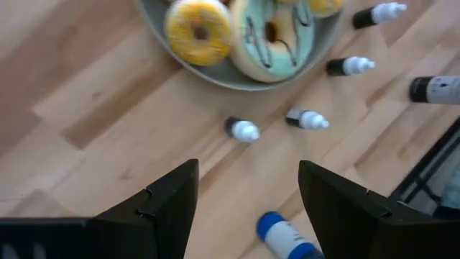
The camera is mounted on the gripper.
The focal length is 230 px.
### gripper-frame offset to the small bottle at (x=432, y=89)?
23.6 centimeters to the right, 0.7 centimeters up, 18.8 centimeters forward

